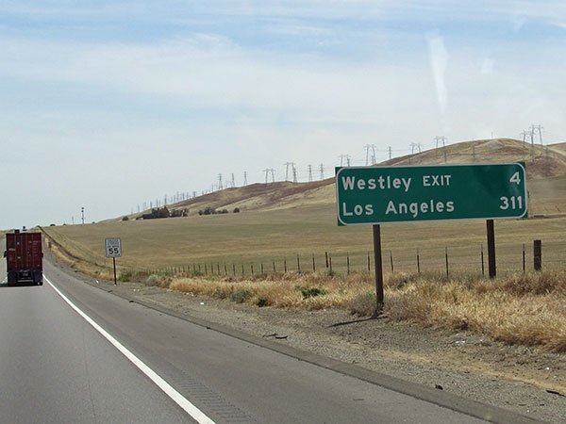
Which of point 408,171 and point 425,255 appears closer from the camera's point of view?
point 408,171

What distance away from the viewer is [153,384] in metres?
9.05

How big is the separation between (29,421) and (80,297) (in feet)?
72.1

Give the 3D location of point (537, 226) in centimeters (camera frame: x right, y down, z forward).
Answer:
(2930, 169, 7812)

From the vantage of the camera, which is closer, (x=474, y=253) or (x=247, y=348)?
(x=247, y=348)

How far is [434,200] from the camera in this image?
16.4 m

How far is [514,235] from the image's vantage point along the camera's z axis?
71062 mm

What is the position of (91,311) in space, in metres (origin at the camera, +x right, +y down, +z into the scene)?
(-6.04, 3.13, 21.33)

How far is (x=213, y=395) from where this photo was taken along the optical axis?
8266mm

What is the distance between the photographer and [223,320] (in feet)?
55.8

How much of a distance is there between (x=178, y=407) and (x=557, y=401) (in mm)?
4182

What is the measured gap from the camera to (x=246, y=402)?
25.6ft

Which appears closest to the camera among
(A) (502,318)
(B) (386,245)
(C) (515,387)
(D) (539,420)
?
(D) (539,420)

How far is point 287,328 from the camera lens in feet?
48.6

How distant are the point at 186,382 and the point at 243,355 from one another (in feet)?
7.35

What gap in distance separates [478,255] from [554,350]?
41746 millimetres

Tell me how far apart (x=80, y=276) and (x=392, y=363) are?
144 ft

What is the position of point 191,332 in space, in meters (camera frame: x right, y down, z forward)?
(-2.01, 2.63, 14.82)

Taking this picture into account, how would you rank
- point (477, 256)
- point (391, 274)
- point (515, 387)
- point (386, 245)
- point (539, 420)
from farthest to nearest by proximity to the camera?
point (386, 245) → point (477, 256) → point (391, 274) → point (515, 387) → point (539, 420)

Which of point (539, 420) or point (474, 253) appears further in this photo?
point (474, 253)

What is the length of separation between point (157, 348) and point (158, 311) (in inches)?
314

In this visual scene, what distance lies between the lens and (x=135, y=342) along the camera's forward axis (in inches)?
529

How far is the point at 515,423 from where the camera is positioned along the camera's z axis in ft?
21.4
